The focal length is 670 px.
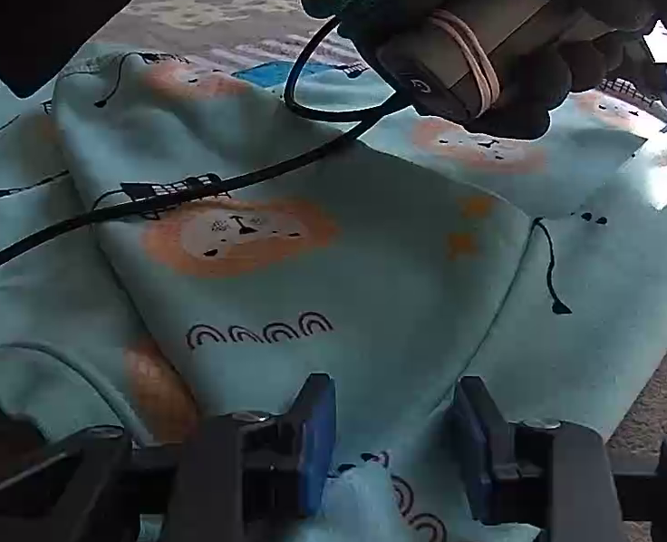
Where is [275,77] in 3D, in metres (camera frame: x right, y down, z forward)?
(-0.037, -0.117, 0.400)

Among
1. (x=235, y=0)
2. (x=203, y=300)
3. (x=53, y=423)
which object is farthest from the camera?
(x=235, y=0)

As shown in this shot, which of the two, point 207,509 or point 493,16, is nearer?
point 207,509

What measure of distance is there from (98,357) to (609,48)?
0.240m

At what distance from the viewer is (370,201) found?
211 millimetres

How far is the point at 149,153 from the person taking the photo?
26.8cm

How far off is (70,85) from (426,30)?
19.1 centimetres

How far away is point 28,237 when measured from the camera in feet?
0.730

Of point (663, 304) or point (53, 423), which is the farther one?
point (663, 304)

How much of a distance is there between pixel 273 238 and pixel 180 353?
5.0 cm

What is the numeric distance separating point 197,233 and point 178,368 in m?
0.059

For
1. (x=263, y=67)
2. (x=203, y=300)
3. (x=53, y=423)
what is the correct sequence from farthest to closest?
(x=263, y=67) → (x=203, y=300) → (x=53, y=423)

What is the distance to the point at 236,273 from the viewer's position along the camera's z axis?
187 mm

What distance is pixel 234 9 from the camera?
59.5 cm

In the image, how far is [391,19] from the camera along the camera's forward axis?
0.236 meters

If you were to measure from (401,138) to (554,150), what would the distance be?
0.073m

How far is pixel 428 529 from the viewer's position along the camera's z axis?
0.120m

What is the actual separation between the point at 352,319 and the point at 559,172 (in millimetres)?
155

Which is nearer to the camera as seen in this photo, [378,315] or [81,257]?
[378,315]

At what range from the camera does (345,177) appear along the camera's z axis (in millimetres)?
225

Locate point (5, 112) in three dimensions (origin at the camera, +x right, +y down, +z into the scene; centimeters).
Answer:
(-18.5, -8.5, 34.0)

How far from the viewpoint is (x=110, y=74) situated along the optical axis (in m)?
0.325

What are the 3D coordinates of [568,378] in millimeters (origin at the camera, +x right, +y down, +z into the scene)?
(55, 26, 152)
